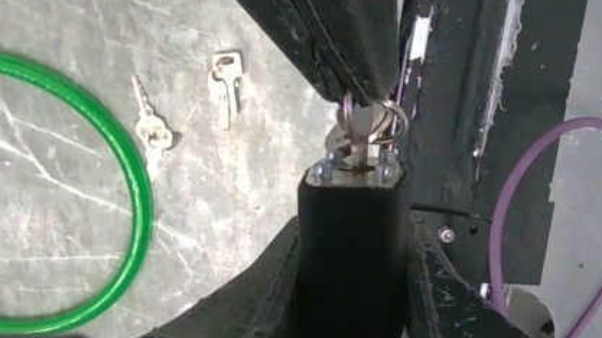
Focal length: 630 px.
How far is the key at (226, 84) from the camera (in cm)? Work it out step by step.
Physical span ≈ 5.1 cm
Opposite edges: (226, 52), (226, 129)
Span in pixels = 129 − 52 = 77 px
Depth = focal length × physical span / span in pixels = 630 × 5.1 / 77 = 41.7 cm
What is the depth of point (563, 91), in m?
0.445
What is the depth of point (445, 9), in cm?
42.8
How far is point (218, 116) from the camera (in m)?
0.420
